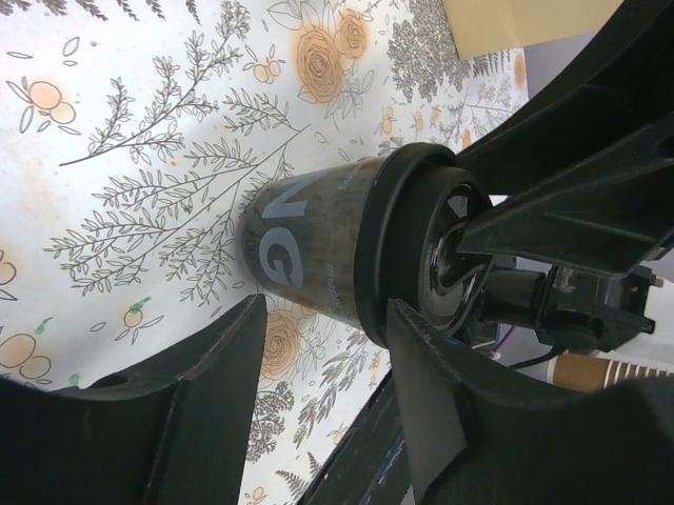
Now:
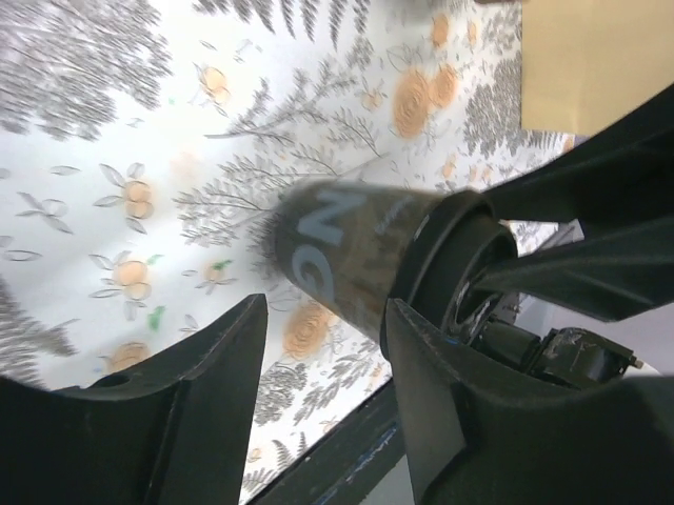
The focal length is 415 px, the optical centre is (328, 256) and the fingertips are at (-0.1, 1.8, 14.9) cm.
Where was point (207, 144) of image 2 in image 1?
[67, 174]
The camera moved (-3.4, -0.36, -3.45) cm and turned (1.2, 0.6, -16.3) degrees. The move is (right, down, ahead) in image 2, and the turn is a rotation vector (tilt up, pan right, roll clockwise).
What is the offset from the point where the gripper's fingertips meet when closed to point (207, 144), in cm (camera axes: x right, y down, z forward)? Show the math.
In image 1: (67, 174)
Lens distortion: small
Without the rotation = (67, 174) rotated by (-1.2, -0.6, 16.3) degrees = (95, 112)
Shift in x = 95 - 207 = -112 px
Pixels from centre = 95 - 328 = -233 px
Depth = (focal length * move right - pixels from centre * move ahead) / shift = (415 * (-3.4) - (-233) * (-3.45)) / (-112) = (-1411 - 803.85) / (-112) = -2214.85 / (-112) = 19.8 cm
Right of the camera = (x - centre x) * depth / focal length = (207 - 328) * 19.8 / 415 = -5.8 cm
Down from the camera = (y - centre y) * depth / focal length = (144 - 256) * 19.8 / 415 = -5.3 cm
From the fingertips = (right, down, depth) - fingertips = (-5.8, -5.3, 19.8) - (-0.1, 1.8, 14.9) = (-5.7, -7.1, 4.9) cm
Between the fingers? no
